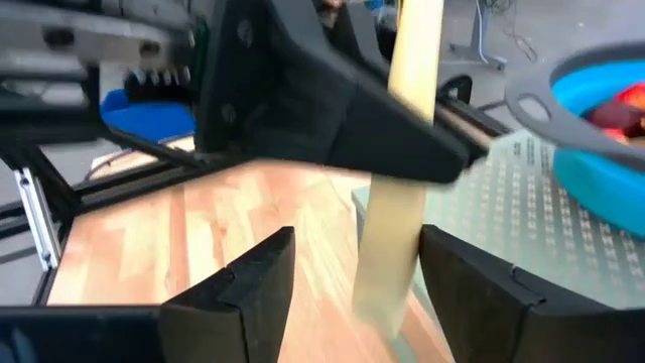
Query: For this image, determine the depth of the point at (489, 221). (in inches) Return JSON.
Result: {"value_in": 9.6}
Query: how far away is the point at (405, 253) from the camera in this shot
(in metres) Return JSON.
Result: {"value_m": 0.104}
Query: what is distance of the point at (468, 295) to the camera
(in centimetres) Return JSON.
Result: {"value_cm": 7.5}
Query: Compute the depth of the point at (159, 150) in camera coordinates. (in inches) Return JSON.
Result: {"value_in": 21.1}
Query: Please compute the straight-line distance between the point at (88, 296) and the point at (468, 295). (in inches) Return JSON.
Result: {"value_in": 19.6}
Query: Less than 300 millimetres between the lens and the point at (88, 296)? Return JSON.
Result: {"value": false}
